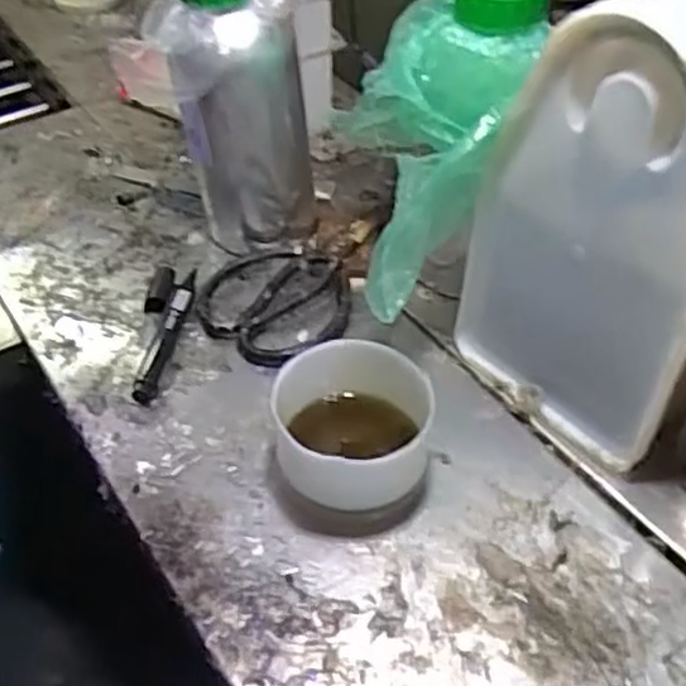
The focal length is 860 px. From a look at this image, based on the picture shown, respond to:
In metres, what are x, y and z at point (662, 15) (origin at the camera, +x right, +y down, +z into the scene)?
(0.145, -0.149, 0.398)

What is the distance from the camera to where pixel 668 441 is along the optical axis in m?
0.53

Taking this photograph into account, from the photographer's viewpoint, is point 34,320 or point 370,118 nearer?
point 370,118

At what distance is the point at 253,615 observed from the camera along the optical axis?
45.8 centimetres

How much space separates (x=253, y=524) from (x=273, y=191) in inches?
11.75

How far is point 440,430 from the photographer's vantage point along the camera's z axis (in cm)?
54.6

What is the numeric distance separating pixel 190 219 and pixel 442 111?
27.7cm

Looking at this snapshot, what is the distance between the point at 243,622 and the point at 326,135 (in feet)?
1.57

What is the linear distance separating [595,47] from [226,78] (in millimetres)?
241

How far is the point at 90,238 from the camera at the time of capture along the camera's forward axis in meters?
0.69

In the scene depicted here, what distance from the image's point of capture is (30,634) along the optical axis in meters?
0.66

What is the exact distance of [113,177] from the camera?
77.1cm

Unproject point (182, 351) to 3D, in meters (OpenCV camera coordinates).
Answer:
(-0.112, 0.006, 0.598)

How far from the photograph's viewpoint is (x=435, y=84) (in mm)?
504

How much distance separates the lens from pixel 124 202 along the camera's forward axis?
73.1 centimetres

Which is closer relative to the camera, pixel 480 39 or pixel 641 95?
pixel 641 95

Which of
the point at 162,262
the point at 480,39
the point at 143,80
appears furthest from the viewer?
the point at 162,262

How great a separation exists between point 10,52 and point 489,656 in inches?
37.53

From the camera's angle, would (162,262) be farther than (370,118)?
Yes

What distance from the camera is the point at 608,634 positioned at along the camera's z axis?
45.0 cm

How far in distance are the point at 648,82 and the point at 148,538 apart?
1.168ft

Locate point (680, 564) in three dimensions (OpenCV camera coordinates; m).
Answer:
(0.188, 0.123, 0.484)

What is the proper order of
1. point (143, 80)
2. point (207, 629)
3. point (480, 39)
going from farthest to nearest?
point (143, 80)
point (480, 39)
point (207, 629)
